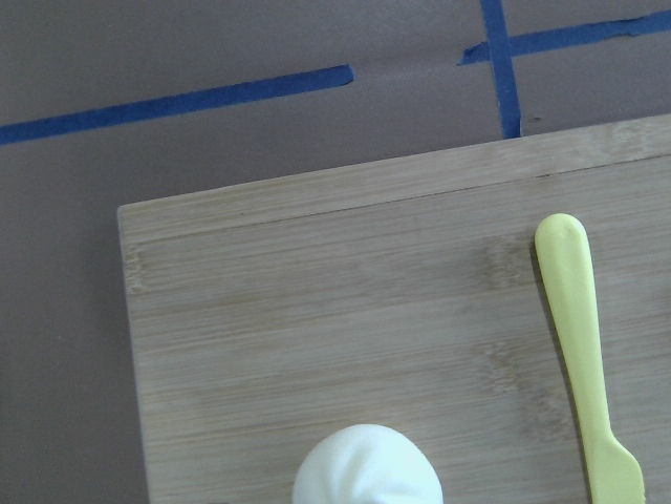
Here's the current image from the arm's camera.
From where this photo was taken, how far away is pixel <194, 165>? Tell me briefly. Estimated at 0.236m.
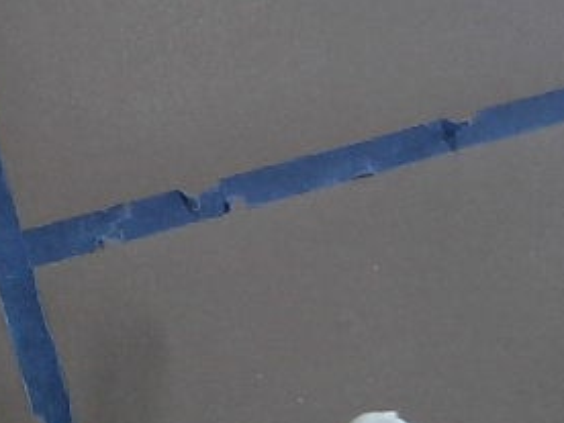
From where this photo was taken, how far away is pixel <21, 336>? Tell me briefly. Estimated at 0.231m.
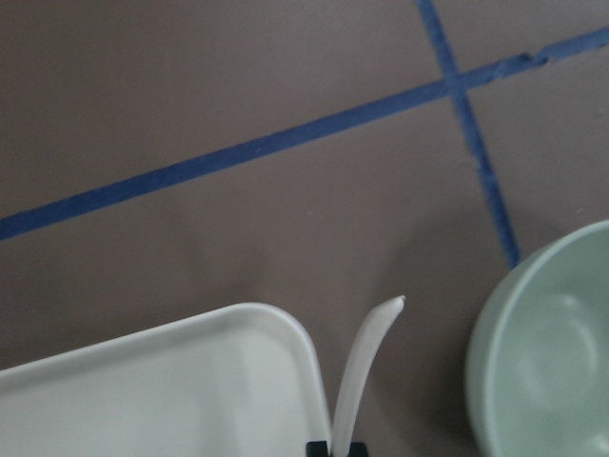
From where this photo was taken, how far away is pixel <201, 435>? Tell me briefly. Estimated at 0.207m.
